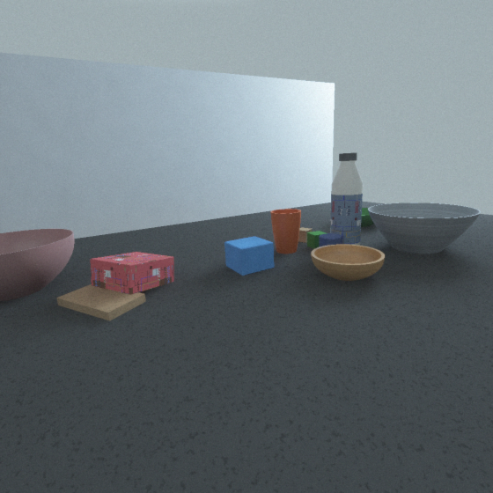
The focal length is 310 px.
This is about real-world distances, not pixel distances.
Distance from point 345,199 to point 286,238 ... 12.2 cm
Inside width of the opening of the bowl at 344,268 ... 9.2 cm
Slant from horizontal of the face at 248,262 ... 90°
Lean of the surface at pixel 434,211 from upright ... 27°
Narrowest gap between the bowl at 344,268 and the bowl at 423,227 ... 7.6 cm
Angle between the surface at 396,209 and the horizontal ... 64°
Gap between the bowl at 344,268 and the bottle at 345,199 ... 6.6 cm
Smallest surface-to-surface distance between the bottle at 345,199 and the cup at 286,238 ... 5.6 cm
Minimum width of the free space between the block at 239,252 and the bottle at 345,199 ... 14.3 cm
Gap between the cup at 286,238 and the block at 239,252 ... 4.9 cm
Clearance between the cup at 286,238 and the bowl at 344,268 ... 8.0 cm
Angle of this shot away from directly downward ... 75°
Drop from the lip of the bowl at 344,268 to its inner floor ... 3.0 cm
